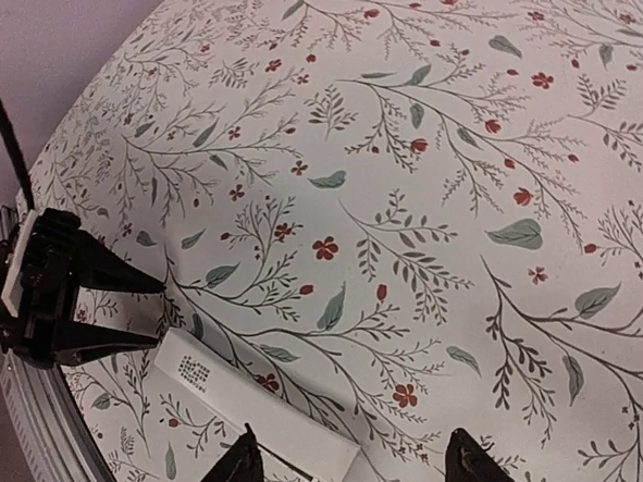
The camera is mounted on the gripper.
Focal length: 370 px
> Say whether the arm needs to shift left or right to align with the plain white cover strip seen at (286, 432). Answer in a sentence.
Aligning the TCP with the plain white cover strip seen at (286, 432) requires a shift to the left.
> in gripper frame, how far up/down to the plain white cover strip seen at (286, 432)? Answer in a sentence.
The gripper's vertical error to the plain white cover strip seen at (286, 432), expressed in its own frame, is 78 mm down.
